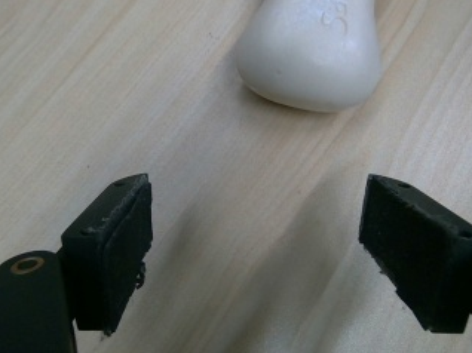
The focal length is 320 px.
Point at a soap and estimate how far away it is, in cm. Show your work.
Position in the image: (310, 54)
Edges: (233, 54), (380, 54)
Span in the image = 380 - 233 = 147 px
Physical span: about 5.2 cm
Depth = focal length * physical span / span in the image = 320 * 5.2 / 147 = 11.3 cm
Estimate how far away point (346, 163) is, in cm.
13.0
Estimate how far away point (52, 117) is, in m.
0.14
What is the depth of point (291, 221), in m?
0.12
